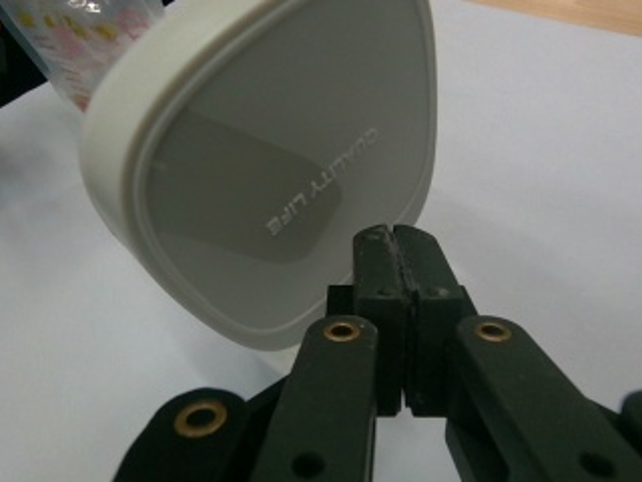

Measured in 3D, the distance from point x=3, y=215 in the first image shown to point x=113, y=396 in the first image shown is 23.4 cm.
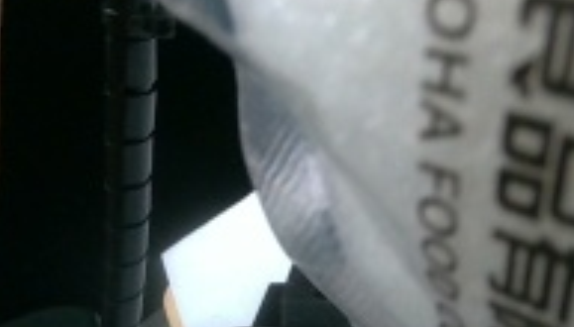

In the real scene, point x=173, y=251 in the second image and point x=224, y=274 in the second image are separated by 5.9 cm, point to point.
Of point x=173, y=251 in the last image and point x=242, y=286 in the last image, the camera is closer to point x=242, y=286 in the last image.
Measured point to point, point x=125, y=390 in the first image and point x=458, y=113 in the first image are 26.8 cm apart.
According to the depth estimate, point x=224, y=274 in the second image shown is 39.4 cm from the camera.
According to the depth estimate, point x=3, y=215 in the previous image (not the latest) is 38.6 cm from the camera.
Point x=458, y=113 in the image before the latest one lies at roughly 29.6 cm from the camera.
